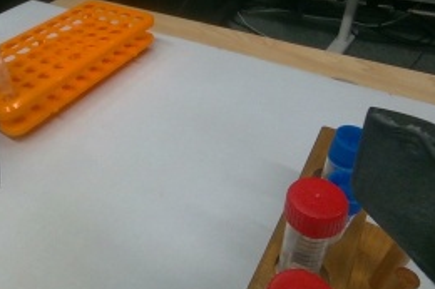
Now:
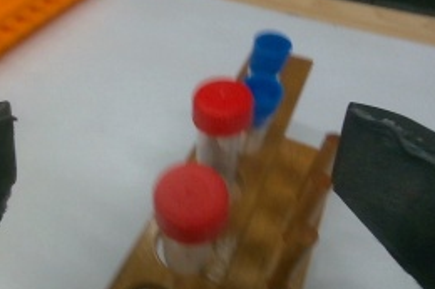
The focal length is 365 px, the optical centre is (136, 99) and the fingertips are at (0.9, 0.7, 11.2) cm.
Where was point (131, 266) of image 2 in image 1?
out of view
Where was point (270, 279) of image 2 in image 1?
out of view
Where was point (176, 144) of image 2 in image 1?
[238, 213]
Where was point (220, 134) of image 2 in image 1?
[317, 236]
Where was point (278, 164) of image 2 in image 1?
[359, 252]
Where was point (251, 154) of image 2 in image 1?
[334, 244]
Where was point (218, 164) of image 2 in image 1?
[307, 258]
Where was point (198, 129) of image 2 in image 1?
[292, 226]
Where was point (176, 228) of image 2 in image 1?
out of view
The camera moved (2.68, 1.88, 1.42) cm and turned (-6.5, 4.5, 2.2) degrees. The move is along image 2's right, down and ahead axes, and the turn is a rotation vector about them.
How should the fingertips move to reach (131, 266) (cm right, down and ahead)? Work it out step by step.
Same point in image 1: out of view, so can't triangulate
Estimated depth ~ 13.1 cm
Right of the camera = (x - centre x) * depth / focal length = (131 - 136) * 13.1 / 365 = -0.2 cm
Down from the camera = (y - centre y) * depth / focal length = (266 - 99) * 13.1 / 365 = 6.0 cm
From the fingertips = (right, down, depth) - fingertips = (-0.2, 6.0, 13.1) - (0.9, 0.7, 11.2) = (-1.1, 5.3, 1.9) cm
Would closing now pinch that exact spot? no
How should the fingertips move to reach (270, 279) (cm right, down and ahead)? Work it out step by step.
Same point in image 1: out of view, so can't triangulate
Estimated depth ~ 18.8 cm
Right of the camera = (x - centre x) * depth / focal length = (270 - 136) * 18.8 / 365 = 6.9 cm
Down from the camera = (y - centre y) * depth / focal length = (279 - 99) * 18.8 / 365 = 9.3 cm
From the fingertips = (right, down, depth) - fingertips = (6.9, 9.3, 18.8) - (0.9, 0.7, 11.2) = (6.0, 8.6, 7.6) cm
Would closing now pinch that exact spot? no
